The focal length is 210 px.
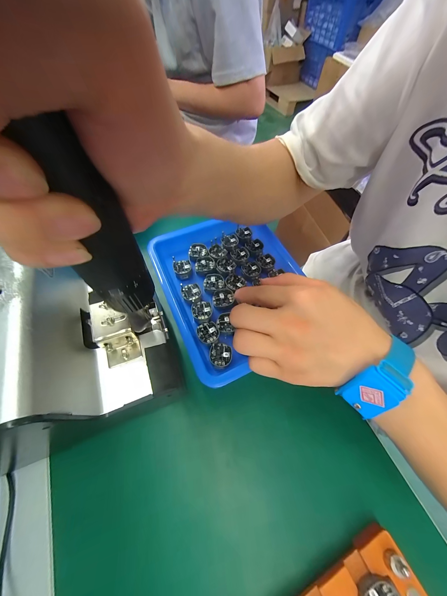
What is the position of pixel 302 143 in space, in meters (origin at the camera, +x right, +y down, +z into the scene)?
(0.085, -0.166, 0.230)

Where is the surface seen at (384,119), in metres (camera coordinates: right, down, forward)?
(0.139, -0.154, 0.184)

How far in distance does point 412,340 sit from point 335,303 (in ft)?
0.542

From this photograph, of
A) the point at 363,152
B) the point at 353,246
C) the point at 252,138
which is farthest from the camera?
the point at 252,138

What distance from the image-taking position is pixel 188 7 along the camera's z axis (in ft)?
1.539

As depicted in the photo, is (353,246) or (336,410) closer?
(336,410)

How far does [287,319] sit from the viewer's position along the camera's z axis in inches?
6.67

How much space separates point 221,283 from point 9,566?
0.301 meters

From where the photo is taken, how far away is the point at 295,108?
2.135m

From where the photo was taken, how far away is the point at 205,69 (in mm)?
584

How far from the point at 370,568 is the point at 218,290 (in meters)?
0.272

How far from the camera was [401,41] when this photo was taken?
6.29 inches

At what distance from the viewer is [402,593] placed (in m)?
0.153

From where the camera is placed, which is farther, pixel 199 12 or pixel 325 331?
pixel 199 12

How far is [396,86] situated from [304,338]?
21.1 centimetres

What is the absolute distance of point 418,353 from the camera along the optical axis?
25.5cm

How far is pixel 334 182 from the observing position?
254 mm

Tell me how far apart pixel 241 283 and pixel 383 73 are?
0.222m

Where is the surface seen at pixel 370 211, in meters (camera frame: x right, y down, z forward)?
(0.175, -0.103, 0.254)

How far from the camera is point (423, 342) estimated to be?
0.247 meters

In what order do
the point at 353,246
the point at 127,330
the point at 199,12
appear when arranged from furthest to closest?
the point at 199,12 > the point at 353,246 > the point at 127,330

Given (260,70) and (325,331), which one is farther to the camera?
(260,70)

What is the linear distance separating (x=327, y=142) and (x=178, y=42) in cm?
60.7
